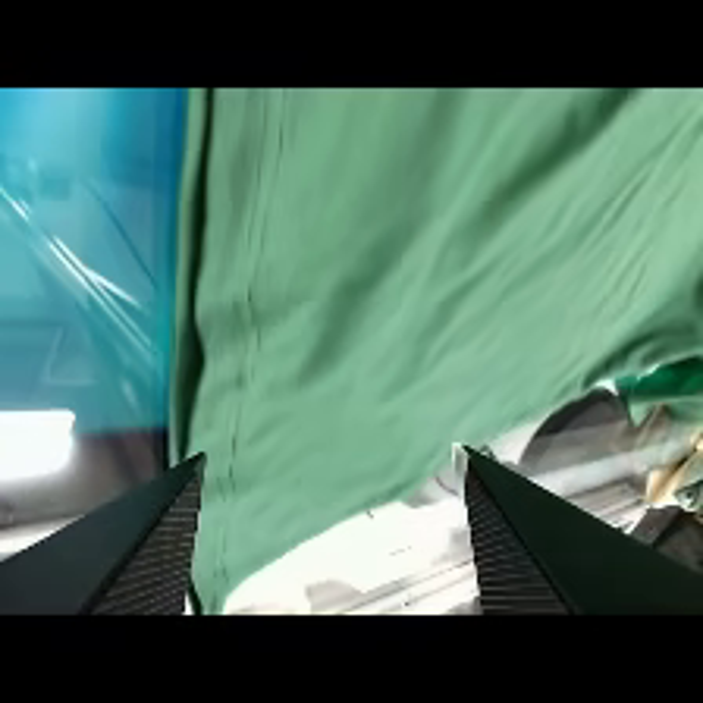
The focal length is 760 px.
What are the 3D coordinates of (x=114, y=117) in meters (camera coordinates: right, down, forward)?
(-0.059, -0.068, 0.208)

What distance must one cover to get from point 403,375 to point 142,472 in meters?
0.14

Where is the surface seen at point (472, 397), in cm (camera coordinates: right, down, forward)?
(8.8, 2.0, 45.8)

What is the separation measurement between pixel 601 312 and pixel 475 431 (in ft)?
0.40

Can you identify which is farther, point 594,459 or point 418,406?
point 594,459

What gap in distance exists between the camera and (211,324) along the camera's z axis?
27.0 cm

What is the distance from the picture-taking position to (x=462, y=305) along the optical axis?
386 mm

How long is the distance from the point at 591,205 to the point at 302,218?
21.0 centimetres

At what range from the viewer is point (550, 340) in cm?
48.8

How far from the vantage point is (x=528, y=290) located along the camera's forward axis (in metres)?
0.42

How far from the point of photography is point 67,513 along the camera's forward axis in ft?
0.98

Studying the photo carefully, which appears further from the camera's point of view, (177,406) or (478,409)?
(478,409)

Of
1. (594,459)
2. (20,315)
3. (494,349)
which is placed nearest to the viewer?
(20,315)

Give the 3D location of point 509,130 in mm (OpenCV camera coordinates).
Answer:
(78, -99, 321)

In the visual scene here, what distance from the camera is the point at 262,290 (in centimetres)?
27.9

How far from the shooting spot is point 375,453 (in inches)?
15.89

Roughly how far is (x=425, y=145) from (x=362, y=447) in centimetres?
16.3

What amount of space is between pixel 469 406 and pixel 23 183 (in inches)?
12.46

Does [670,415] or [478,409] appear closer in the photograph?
[478,409]

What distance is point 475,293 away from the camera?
0.39 m

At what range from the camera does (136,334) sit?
26.0 centimetres

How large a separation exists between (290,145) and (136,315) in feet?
0.25

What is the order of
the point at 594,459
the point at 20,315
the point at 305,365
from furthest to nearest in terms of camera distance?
1. the point at 594,459
2. the point at 305,365
3. the point at 20,315
